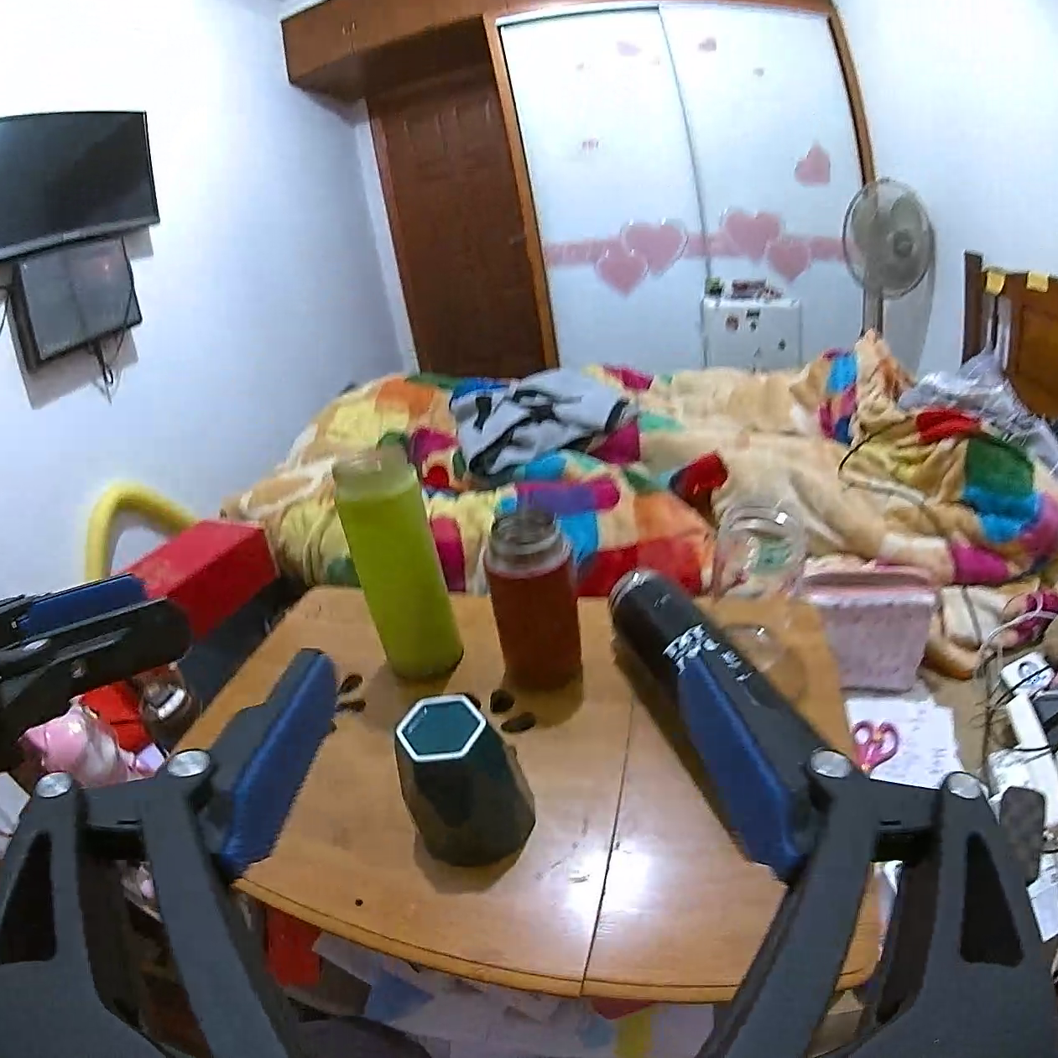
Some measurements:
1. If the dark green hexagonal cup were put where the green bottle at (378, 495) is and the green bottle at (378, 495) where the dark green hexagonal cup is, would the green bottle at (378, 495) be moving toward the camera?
yes
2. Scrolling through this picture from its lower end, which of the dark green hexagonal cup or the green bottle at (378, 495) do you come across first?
the dark green hexagonal cup
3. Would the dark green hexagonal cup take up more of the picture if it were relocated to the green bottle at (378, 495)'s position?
no
